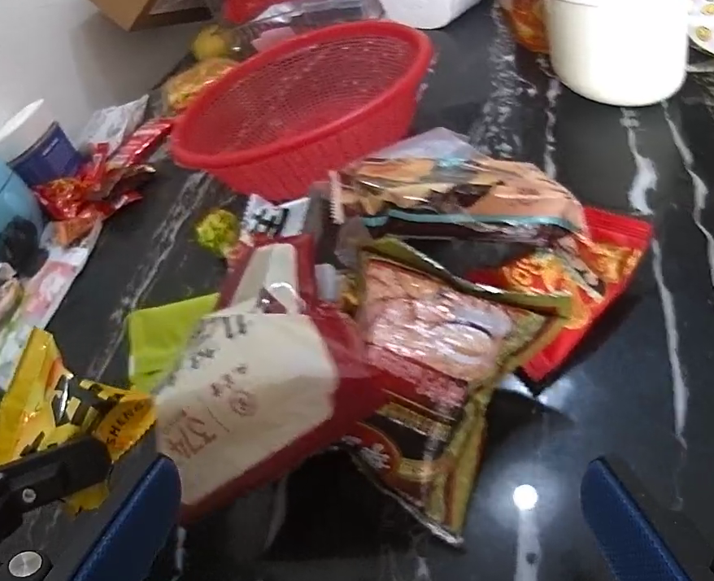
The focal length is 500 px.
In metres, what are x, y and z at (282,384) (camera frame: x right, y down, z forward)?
(-0.019, 0.023, 0.123)

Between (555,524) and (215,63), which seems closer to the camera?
(555,524)

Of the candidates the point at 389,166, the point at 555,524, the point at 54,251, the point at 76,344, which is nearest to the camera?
the point at 555,524

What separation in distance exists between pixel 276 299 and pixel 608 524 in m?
0.11

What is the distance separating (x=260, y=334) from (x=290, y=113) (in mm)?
294

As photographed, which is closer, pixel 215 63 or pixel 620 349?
pixel 620 349

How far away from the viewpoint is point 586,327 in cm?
17.6

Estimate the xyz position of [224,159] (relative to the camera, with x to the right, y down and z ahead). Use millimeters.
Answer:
(-71, -71, 256)

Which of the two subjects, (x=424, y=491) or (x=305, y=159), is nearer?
(x=424, y=491)

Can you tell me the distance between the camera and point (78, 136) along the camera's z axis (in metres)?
0.49

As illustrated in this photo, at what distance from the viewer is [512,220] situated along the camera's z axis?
0.18 m

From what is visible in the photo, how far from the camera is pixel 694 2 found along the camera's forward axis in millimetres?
275

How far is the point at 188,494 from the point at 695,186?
27.5 cm

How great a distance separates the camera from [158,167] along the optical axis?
422 mm

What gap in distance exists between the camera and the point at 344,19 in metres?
0.48

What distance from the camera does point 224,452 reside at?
0.13 meters

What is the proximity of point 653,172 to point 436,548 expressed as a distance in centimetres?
22.2

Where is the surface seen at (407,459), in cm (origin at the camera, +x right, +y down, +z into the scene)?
(1.5, 5.2, 14.7)

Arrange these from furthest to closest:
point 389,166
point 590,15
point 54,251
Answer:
point 54,251
point 590,15
point 389,166

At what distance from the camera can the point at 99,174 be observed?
40.3 cm

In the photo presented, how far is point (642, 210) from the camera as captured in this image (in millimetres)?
222
